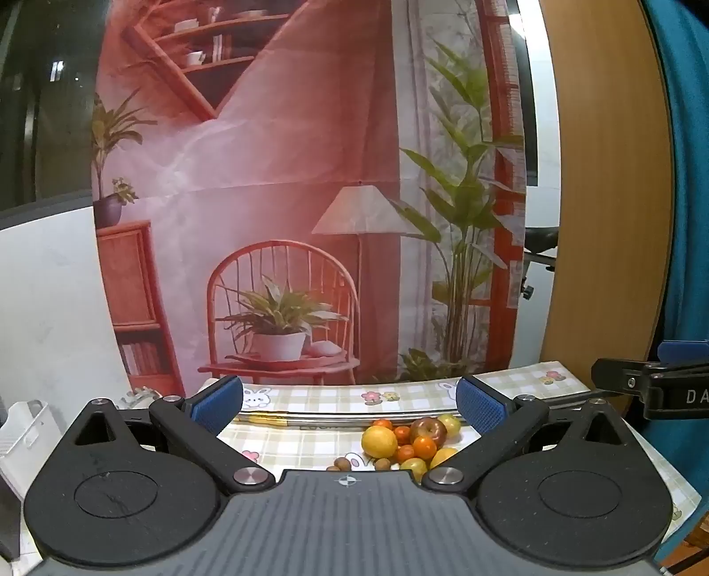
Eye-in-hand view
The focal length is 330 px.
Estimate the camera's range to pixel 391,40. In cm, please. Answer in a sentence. Pixel 391,40 is at a depth of 66.9 centimetres.
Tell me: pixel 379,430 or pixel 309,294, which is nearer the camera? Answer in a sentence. Comparing how far pixel 379,430 and pixel 309,294 are from the camera, the nearer is pixel 379,430.
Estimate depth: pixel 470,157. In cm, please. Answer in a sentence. Pixel 470,157 sits 78.9 centimetres from the camera.
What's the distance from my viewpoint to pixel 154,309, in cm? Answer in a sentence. In this image, the depth of pixel 154,309 is roughly 81.3 centimetres.
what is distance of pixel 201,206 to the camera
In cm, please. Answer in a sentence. Pixel 201,206 is at a depth of 75.6 centimetres.
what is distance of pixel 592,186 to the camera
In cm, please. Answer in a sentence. The image puts pixel 592,186 at a depth of 60.9 centimetres.
